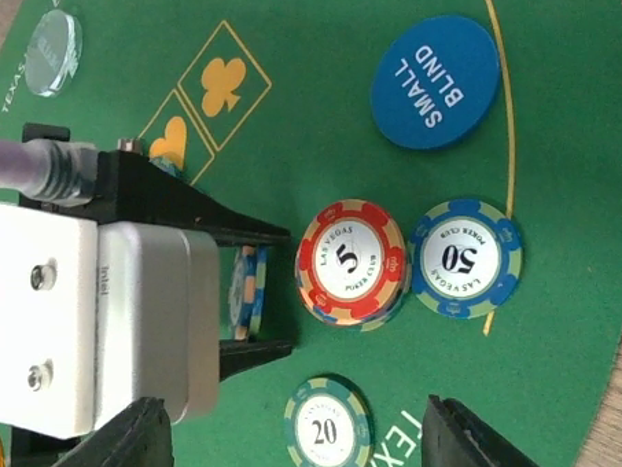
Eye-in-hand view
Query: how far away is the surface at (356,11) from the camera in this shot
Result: around 223 mm
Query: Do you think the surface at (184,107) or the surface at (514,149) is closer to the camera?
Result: the surface at (514,149)
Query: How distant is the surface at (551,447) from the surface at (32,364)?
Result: around 145 mm
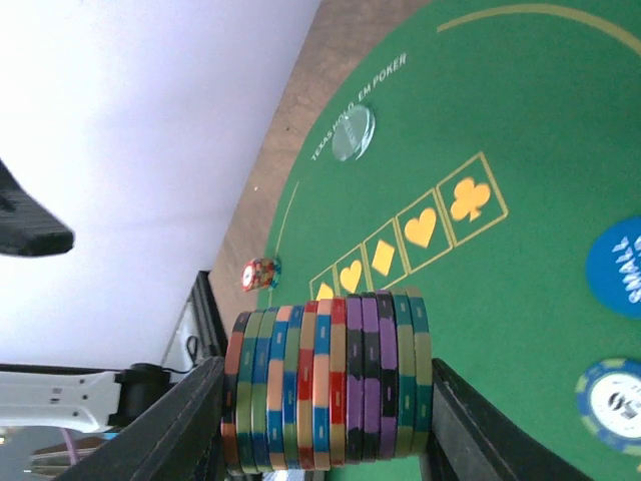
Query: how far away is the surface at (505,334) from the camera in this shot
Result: around 233 mm
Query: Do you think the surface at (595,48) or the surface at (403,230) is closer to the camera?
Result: the surface at (595,48)
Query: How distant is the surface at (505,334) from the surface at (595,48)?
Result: around 177 mm
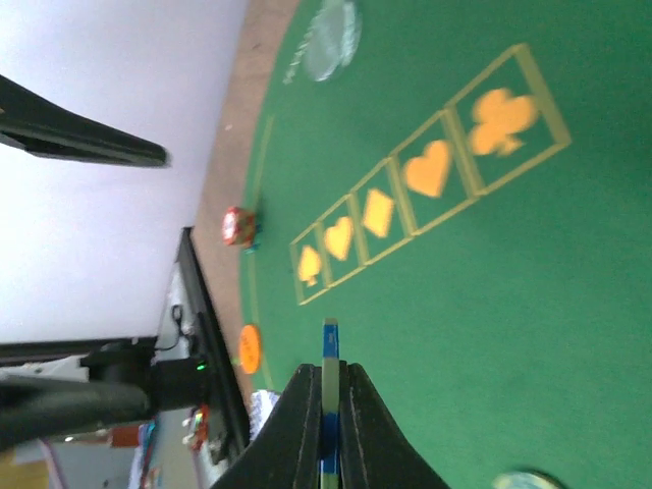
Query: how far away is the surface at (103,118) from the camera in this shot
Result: around 576 mm
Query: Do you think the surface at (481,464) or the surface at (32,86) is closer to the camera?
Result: the surface at (481,464)
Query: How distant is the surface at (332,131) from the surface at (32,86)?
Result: around 465 mm
